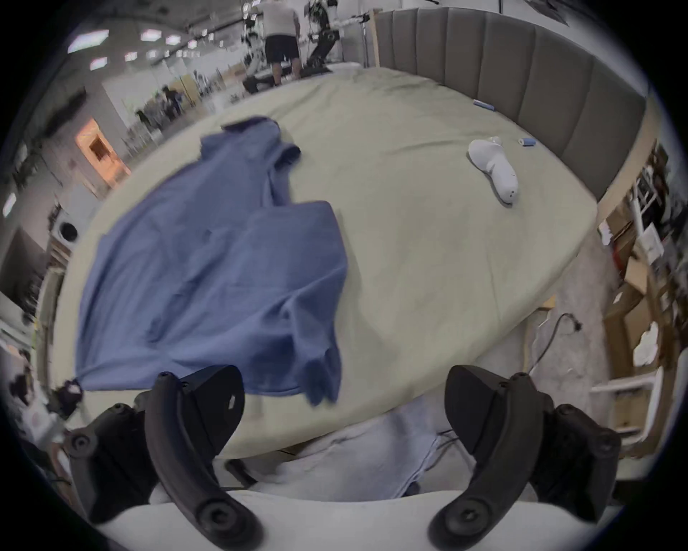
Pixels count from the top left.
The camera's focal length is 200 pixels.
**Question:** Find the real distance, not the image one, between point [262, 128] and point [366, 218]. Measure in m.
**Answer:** 0.363

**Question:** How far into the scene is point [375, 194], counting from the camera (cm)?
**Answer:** 22.2

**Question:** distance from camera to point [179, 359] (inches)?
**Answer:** 5.7

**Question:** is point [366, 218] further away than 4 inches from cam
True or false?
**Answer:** true

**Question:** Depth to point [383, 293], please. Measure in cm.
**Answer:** 16.8

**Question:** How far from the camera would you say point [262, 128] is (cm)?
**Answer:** 35.1

